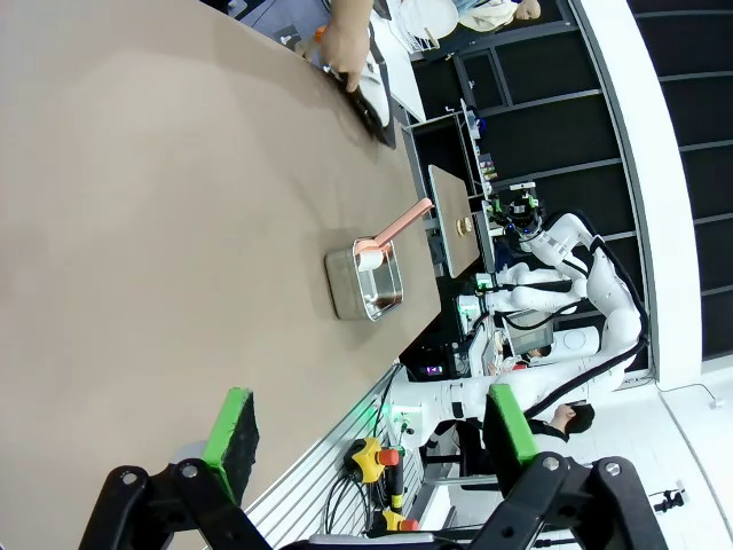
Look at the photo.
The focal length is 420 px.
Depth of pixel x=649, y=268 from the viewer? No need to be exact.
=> 156in.
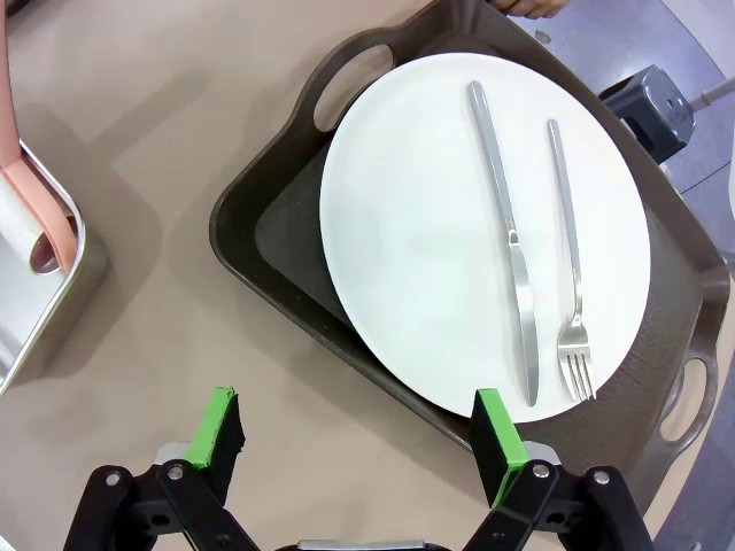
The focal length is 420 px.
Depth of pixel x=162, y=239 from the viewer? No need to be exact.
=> 9in.
